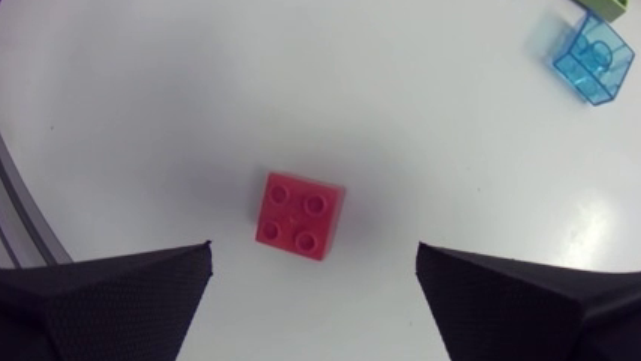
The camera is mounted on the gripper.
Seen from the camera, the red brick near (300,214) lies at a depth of 5.6 inches.
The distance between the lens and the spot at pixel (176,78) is 6.9 inches.
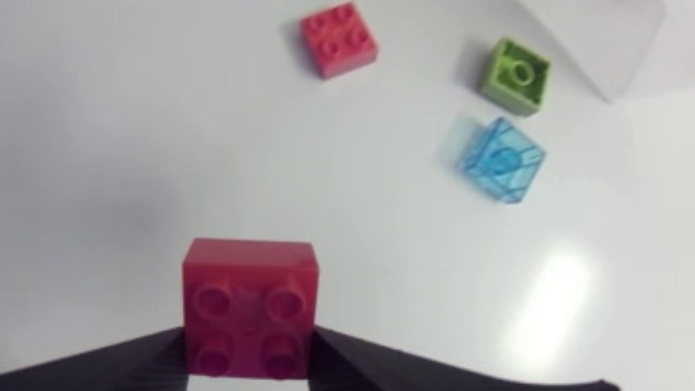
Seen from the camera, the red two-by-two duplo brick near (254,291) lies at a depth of 3.6 inches.
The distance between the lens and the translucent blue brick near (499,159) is 8.2 inches.
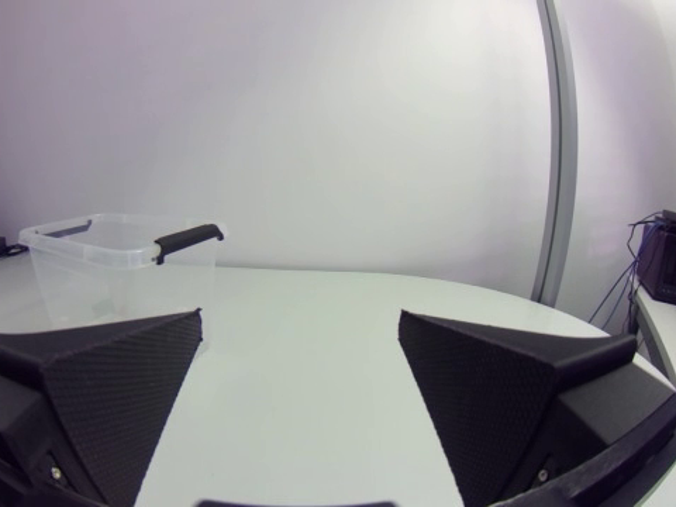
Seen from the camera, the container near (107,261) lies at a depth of 9.3 inches.
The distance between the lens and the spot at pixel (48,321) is 15.1 inches.
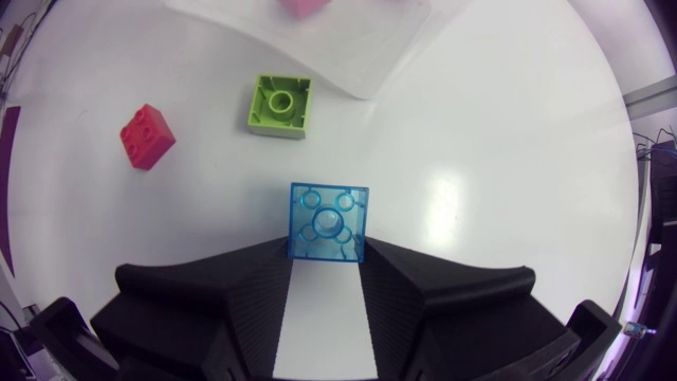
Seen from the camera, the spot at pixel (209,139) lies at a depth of 5.6 inches.
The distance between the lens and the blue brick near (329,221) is 3.7 inches.
